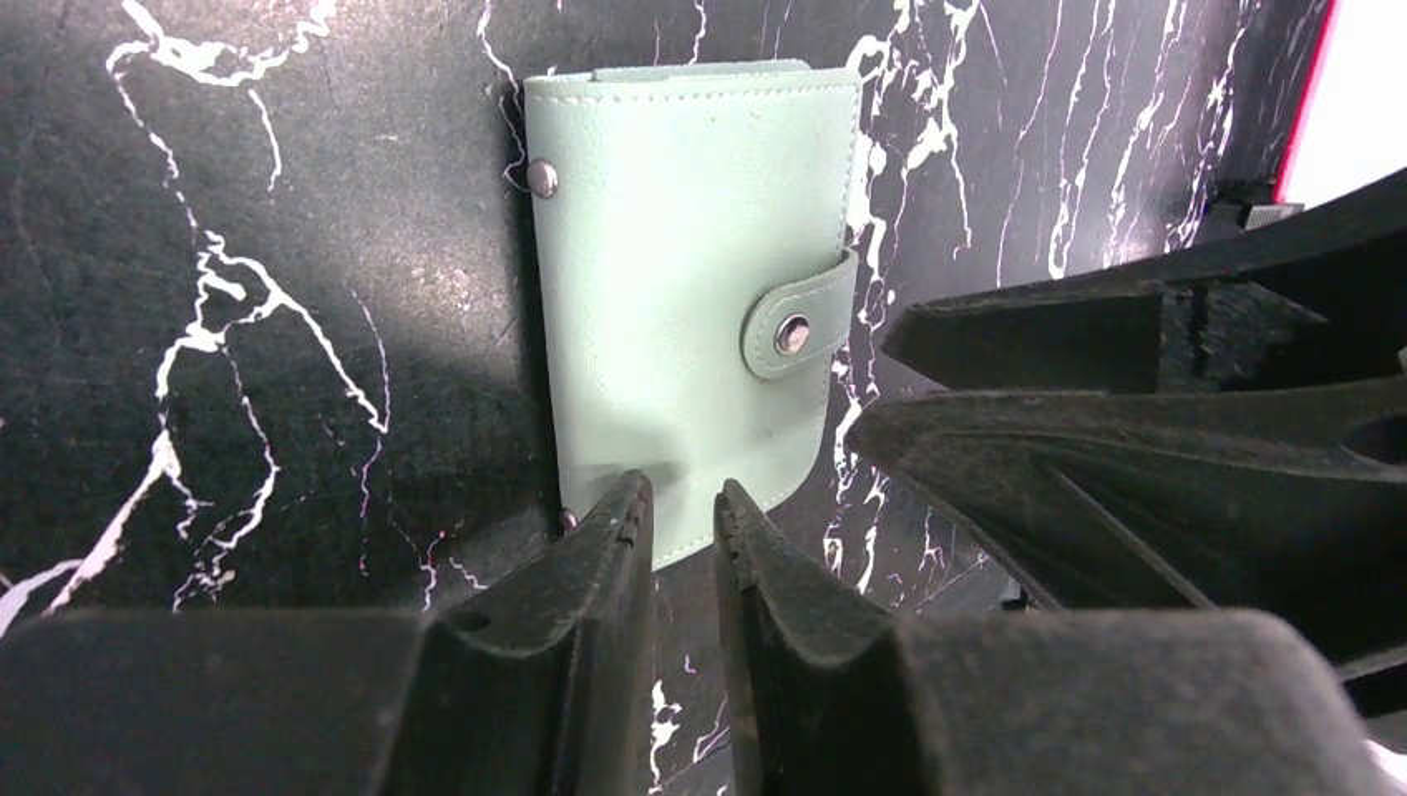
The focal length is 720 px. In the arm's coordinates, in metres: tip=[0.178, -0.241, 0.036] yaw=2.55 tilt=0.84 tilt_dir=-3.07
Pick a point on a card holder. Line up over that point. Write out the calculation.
Card holder: pixel (691, 165)
Where the gripper would land: (658, 478)
Offset right in the image ≈ 0.005 m
Offset up in the image ≈ 0.064 m
Image right, in the arm's axes = (cos(yaw), sin(yaw)) = (cos(2.55), sin(2.55)) = (-0.830, 0.558)
Image up, in the arm's axes = (-sin(yaw), cos(yaw)) = (-0.558, -0.830)
Move = offset right · image right + offset up · image up = 0.005 · (-0.830, 0.558) + 0.064 · (-0.558, -0.830) = (-0.040, -0.050) m
Goal = tip + move = (0.178, -0.241) + (-0.040, -0.050) = (0.138, -0.291) m
Distance to move = √((-0.040)² + (-0.050)²) = 0.064 m
Already lined up (within 0.02 m)? 0.064 ≥ 0.02, so no
